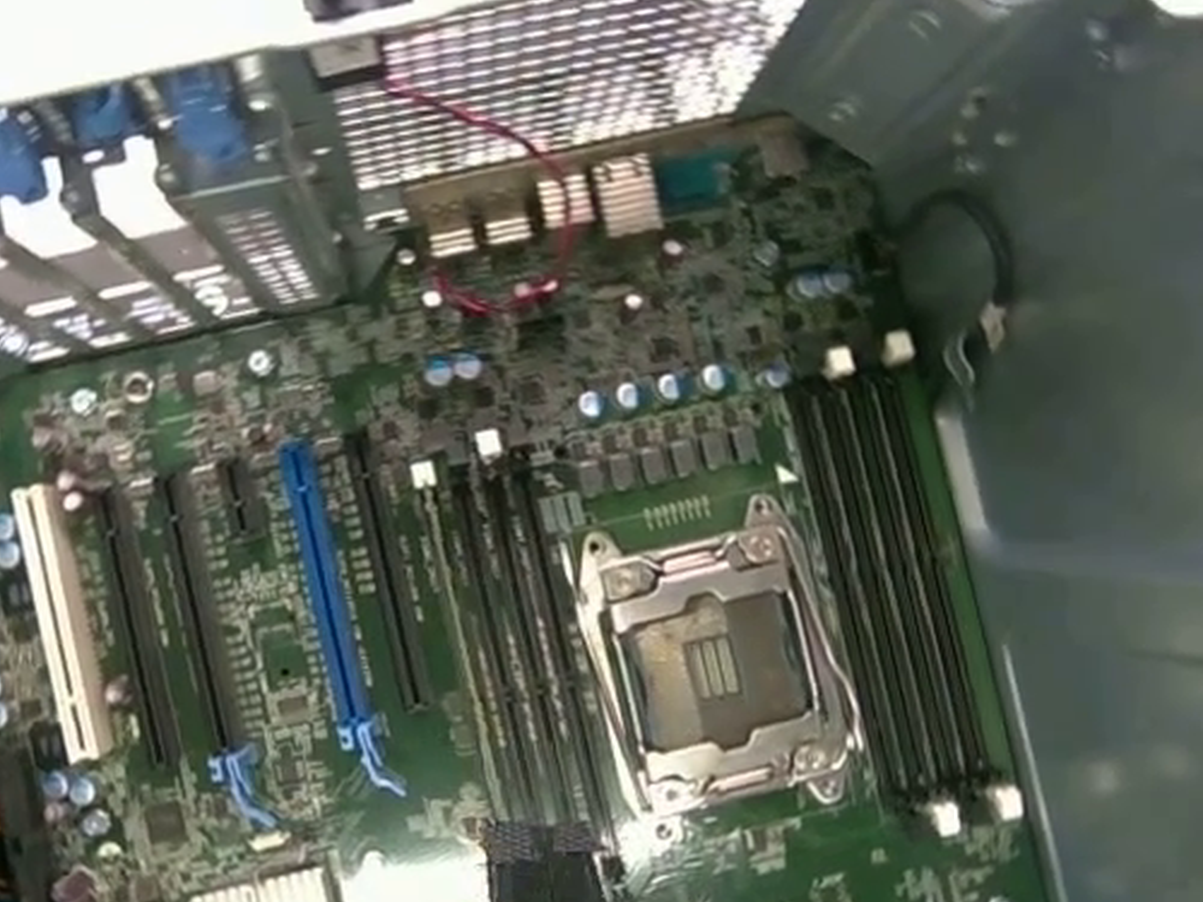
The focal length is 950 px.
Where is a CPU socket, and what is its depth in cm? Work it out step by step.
Pixel: (727, 701)
Edges: (691, 545), (746, 794)
Size in the image = sqrt((746 - 691)^2 + (794 - 545)^2) = 255 px
Actual size: about 8.2 cm
Distance = focal length * actual size / size in the image = 950 * 8.2 / 255 = 30.5 cm
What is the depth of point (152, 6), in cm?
15.9
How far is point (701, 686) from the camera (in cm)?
30.6
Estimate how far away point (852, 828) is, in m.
0.308
